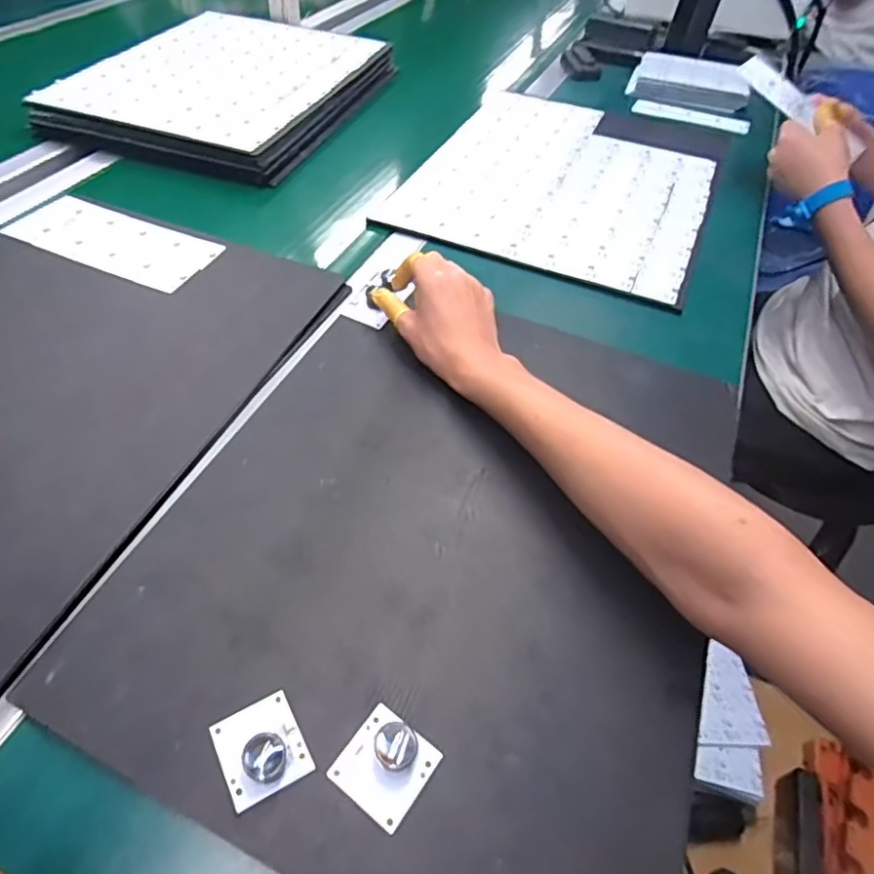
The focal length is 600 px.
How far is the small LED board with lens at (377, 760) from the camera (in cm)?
32.2
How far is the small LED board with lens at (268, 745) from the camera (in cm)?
32.5
